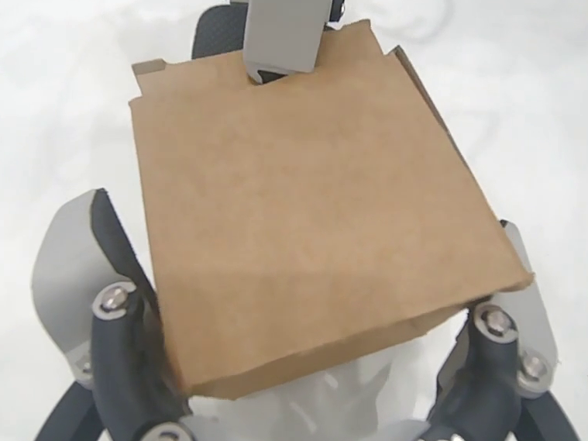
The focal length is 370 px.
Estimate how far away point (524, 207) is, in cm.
18.7
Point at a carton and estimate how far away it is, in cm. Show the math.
Pixel: (303, 210)
Opposite edges: (149, 243), (456, 148)
Span in pixels = sqrt((456 - 149)**2 + (243 - 148)**2) = 321 px
Real span ~ 7.9 cm
Distance = focal length * real span / span in pixels = 370 * 7.9 / 321 = 9.1 cm
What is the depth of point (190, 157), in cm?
9.2
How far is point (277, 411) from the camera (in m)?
0.14
